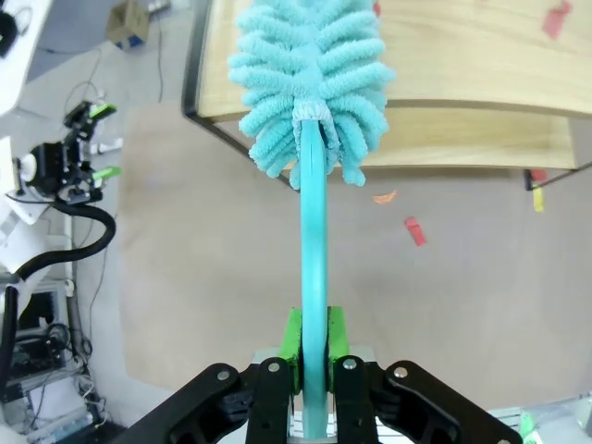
What depth does the camera see the duster near (x=314, y=83) at, in cm? Round it. Tell me briefly.
Roughly 12 centimetres.
What depth does the camera see point (x=80, y=129) at, in cm? Round it. Tell me briefly.
Roughly 40 centimetres.
What depth does the camera see point (x=410, y=83) at, in cm? Round it. Tell me briefly.
Roughly 19 centimetres.
What depth does the camera see point (x=557, y=373) at, in cm? Round it. Tell me briefly.
Roughly 44 centimetres.
